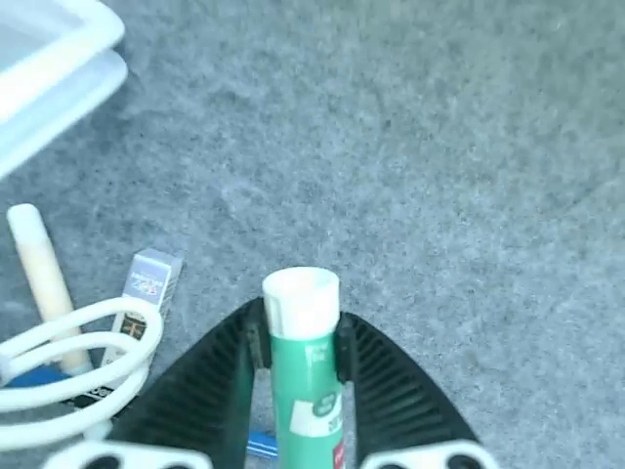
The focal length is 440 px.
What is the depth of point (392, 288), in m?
0.198
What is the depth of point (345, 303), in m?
0.198
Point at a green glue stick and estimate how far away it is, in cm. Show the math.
Location: (302, 371)
Opposite edges: (271, 369), (336, 367)
Span in the image = √((336 - 271)² + (369 - 367)²) = 65 px
Real span ≈ 1.8 cm
Distance from the camera = focal length × real span / span in the image = 440 × 1.8 / 65 = 12.2 cm
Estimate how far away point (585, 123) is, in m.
0.189
